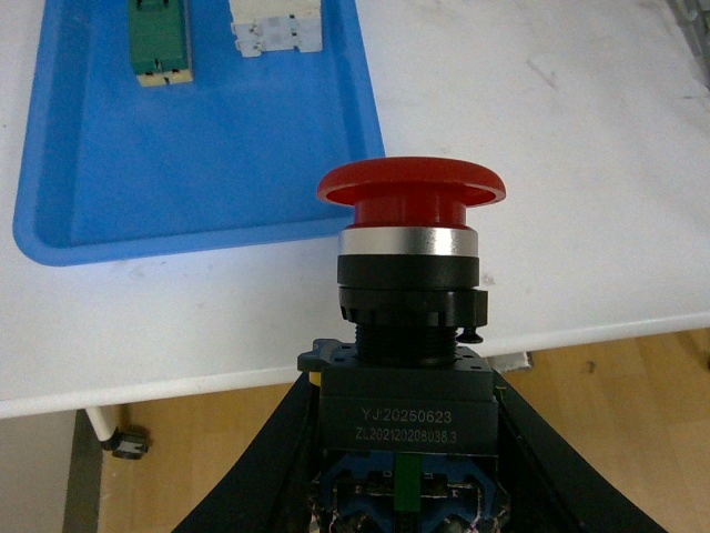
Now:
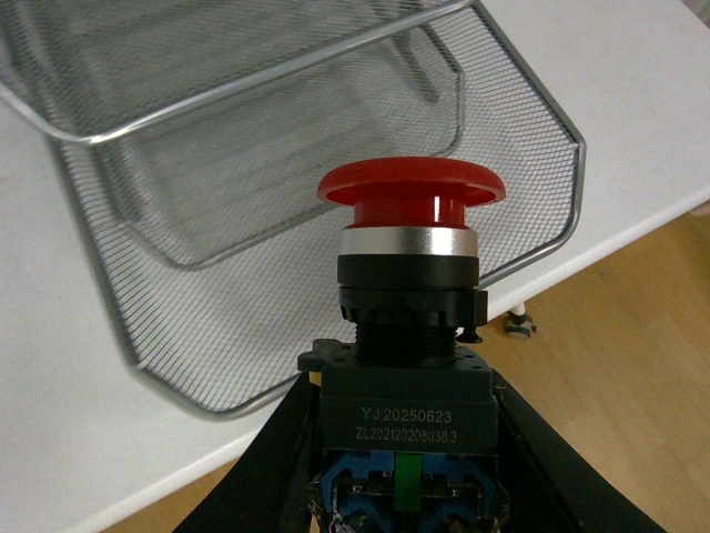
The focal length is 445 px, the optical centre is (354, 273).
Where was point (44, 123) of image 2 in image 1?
out of view
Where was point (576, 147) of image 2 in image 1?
out of view
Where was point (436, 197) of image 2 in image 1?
moved
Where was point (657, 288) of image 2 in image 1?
out of view
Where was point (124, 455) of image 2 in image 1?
hidden
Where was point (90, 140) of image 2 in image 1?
out of view
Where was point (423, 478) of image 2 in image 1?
on the gripper
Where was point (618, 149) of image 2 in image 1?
out of view
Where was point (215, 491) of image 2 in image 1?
on the gripper
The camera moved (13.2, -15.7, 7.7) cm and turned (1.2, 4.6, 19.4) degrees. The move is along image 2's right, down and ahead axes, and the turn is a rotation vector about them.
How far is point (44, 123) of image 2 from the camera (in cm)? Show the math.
Match in image 1: out of view, so can't triangulate
Estimated depth: about 17.0 cm
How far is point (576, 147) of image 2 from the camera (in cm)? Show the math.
Match in image 1: out of view, so can't triangulate
Estimated depth: about 21.7 cm
